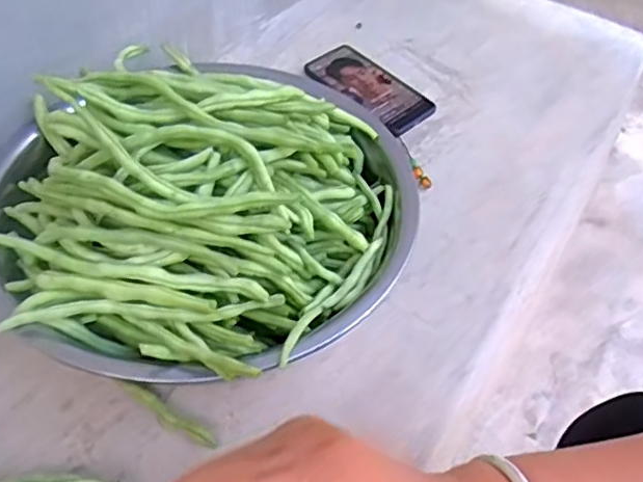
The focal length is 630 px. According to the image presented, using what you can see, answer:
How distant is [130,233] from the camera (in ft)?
1.414

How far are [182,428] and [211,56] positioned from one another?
0.445 metres

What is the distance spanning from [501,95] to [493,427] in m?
0.426

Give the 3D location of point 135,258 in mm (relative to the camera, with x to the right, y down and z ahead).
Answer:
(-127, 12, 439)

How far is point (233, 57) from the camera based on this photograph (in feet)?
2.581

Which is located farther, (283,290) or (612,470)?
(283,290)

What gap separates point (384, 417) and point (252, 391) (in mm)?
112

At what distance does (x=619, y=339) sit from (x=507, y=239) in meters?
0.354

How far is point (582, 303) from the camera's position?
3.002 ft

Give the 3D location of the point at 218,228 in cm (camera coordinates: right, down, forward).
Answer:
(-6.9, -0.9, 43.1)

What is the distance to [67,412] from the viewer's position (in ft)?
1.669

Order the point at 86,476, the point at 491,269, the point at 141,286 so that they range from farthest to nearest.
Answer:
the point at 491,269, the point at 86,476, the point at 141,286

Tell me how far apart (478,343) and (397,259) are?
133mm

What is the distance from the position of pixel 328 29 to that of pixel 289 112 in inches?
17.81

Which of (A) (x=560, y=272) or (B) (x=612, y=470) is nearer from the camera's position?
(B) (x=612, y=470)

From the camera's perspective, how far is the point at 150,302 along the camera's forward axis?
0.429m

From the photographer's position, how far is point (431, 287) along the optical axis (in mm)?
607

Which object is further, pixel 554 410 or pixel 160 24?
pixel 554 410

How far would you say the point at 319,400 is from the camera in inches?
20.77

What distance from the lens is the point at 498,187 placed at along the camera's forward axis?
697mm

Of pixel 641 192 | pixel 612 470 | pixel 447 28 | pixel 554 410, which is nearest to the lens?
pixel 612 470

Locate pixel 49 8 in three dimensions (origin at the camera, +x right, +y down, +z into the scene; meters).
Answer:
(-0.236, -0.202, 0.560)

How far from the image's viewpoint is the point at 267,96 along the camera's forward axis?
481 millimetres
